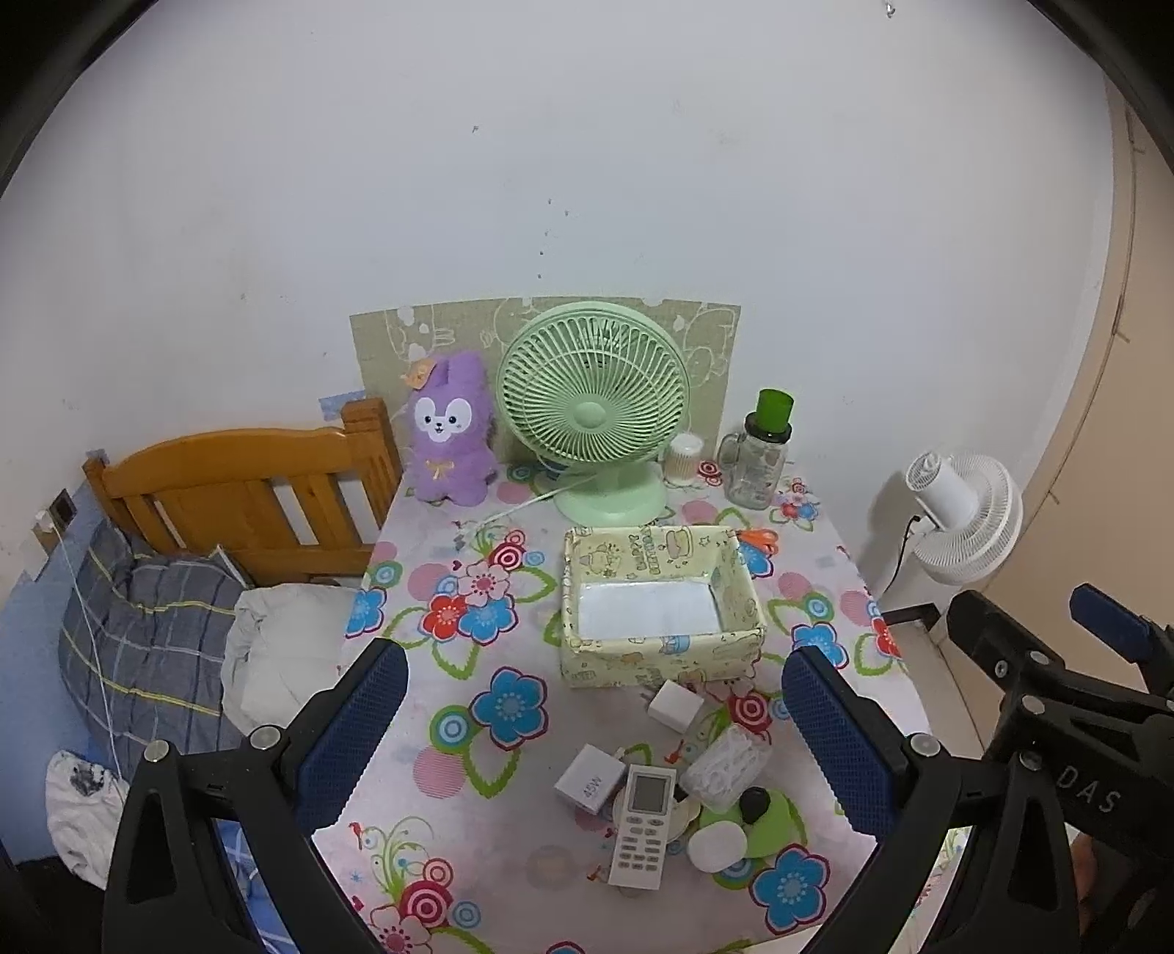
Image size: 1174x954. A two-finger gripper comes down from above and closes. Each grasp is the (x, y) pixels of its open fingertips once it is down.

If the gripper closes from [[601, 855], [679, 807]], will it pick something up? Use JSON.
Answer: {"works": true}

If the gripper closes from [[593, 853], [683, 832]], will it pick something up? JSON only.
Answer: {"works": true}

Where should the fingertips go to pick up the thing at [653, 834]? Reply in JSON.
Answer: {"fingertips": [[607, 825], [675, 833]]}

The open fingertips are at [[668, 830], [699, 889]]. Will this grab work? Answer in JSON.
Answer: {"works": false, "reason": "slips"}

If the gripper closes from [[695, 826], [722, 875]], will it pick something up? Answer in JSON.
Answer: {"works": true}

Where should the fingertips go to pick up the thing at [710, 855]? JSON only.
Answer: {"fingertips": [[701, 818], [725, 878]]}

